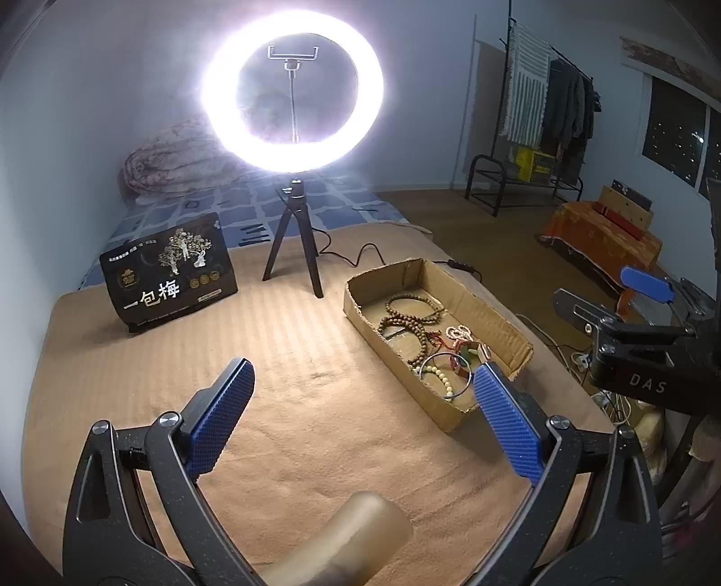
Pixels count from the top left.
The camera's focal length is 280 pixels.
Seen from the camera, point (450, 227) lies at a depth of 1.540 m.
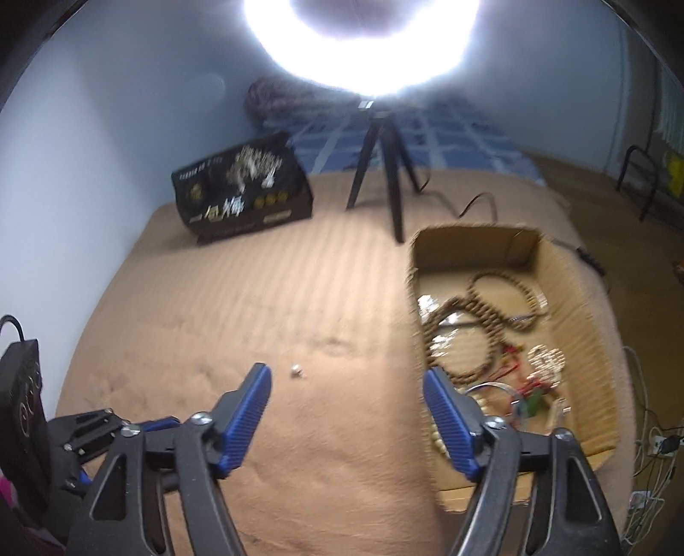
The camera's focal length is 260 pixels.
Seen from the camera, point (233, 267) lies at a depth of 0.386 m.
